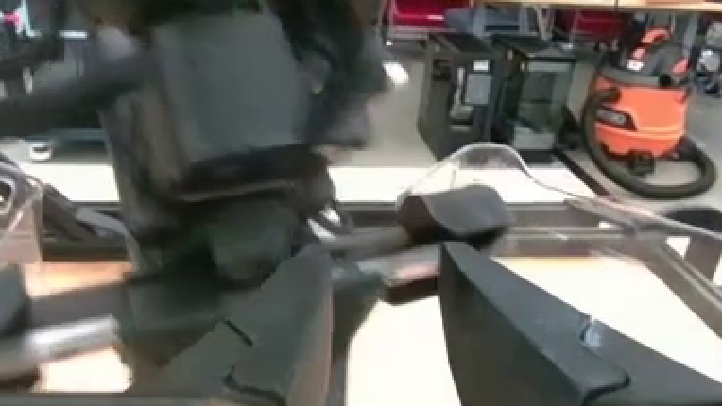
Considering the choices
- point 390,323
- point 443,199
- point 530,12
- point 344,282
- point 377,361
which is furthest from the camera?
point 530,12

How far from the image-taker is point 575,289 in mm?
532

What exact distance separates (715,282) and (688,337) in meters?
0.083

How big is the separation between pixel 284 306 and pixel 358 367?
0.358 m

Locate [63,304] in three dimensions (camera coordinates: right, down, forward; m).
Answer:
(-0.081, 0.028, 0.162)

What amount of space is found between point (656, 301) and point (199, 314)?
0.472 meters

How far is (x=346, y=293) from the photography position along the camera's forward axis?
0.169 m

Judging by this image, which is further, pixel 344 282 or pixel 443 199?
pixel 443 199

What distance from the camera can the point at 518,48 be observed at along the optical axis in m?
2.887

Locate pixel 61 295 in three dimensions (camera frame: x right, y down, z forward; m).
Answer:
(-0.083, 0.026, 0.166)

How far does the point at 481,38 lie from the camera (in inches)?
118.23

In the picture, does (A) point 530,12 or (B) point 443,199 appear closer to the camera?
(B) point 443,199

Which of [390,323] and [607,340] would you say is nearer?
[607,340]

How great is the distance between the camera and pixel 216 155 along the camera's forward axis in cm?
14.3

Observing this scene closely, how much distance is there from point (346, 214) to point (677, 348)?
0.921ft

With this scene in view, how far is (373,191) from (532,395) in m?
0.594

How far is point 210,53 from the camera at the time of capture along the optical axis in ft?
0.462

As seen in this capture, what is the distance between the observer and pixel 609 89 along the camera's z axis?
2879 mm

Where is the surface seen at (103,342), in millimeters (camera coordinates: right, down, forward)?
(-70, 38, 163)

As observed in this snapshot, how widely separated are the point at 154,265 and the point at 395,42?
388.6 cm

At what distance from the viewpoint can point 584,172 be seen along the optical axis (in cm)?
284.9

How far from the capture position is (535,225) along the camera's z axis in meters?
0.586

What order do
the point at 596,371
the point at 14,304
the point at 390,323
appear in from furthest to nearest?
the point at 390,323 → the point at 14,304 → the point at 596,371
